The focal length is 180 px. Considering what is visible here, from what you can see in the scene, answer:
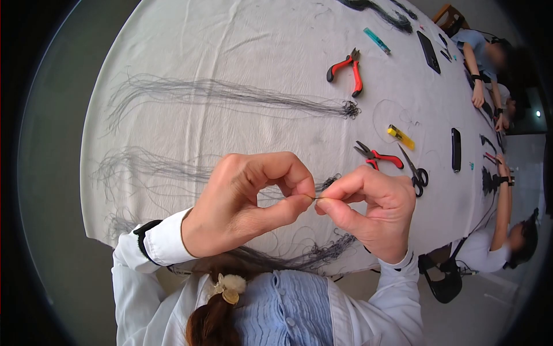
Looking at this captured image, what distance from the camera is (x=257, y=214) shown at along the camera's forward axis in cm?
11.7

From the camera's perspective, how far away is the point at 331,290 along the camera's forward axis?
0.215m

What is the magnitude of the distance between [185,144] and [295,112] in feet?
0.586

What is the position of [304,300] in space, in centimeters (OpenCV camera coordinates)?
(2.0, 15.5, 17.7)

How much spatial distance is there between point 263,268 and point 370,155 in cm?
26.6

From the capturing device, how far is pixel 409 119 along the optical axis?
31.8 centimetres

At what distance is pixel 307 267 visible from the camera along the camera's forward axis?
0.285 metres

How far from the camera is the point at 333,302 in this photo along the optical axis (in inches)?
7.27

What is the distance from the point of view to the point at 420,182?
32.8 cm

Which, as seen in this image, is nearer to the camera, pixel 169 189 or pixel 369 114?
pixel 169 189

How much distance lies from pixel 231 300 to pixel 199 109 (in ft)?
0.868

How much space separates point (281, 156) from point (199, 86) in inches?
8.64

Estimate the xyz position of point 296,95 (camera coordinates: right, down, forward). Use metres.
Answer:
(0.014, -0.128, 0.267)

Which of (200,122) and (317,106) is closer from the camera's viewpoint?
(200,122)

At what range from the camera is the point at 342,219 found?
130mm

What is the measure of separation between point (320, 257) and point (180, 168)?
10.93 inches

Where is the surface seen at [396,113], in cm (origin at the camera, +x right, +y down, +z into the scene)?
(23.2, -13.2, 31.2)

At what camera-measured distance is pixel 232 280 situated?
0.175 m

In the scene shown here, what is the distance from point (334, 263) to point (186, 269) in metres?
0.271

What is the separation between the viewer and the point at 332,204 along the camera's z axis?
13.6 cm
